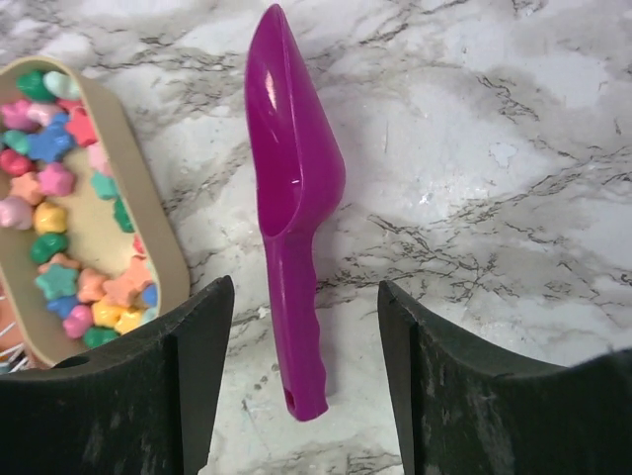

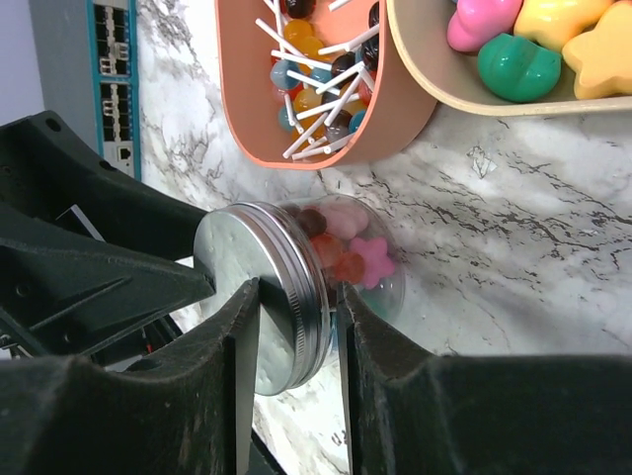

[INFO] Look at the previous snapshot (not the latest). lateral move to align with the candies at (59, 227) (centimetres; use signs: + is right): -17.3
